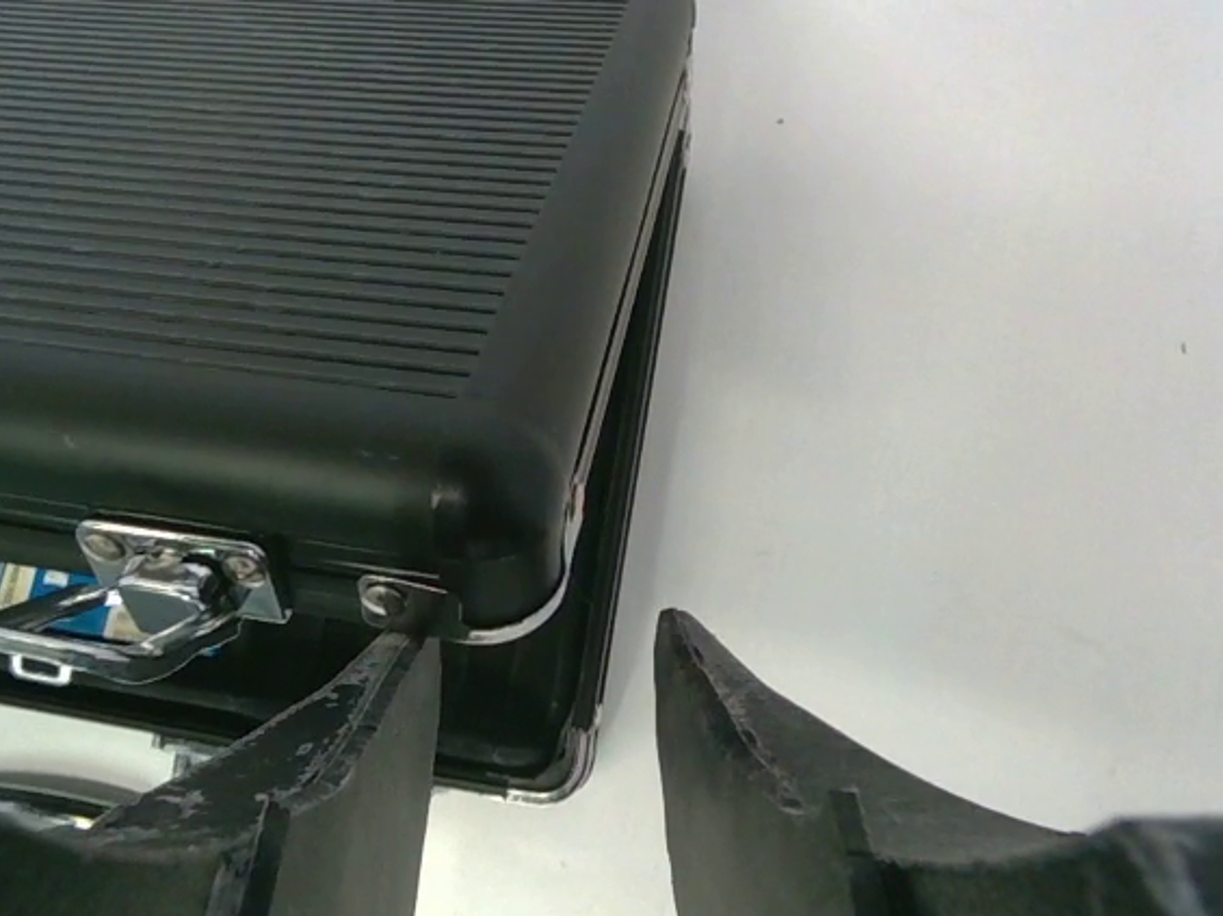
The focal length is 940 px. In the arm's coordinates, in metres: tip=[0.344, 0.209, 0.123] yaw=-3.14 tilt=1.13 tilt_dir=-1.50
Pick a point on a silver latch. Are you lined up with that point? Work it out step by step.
Silver latch: at (189, 583)
Spot straight below the gripper: (547, 625)
Error right in the picture ≈ -0.046 m
Error up in the picture ≈ 0.003 m
Picture right, in the arm's axes = (cos(yaw), sin(yaw)) = (cos(-3.14), sin(-3.14)) = (-1.000, -0.002)
Picture up, in the arm's axes = (-sin(yaw), cos(yaw)) = (0.002, -1.000)
Move = error right · picture right + error up · picture up = -0.046 · (-1.000, -0.002) + 0.003 · (0.002, -1.000) = (0.046, -0.003) m
Goal = tip + move = (0.344, 0.209) + (0.046, -0.003) = (0.390, 0.206) m
Distance to move = √(0.046² + (-0.003)²) = 0.046 m
Lined up (within 0.02 m)? 0.046 ≥ 0.02, so no
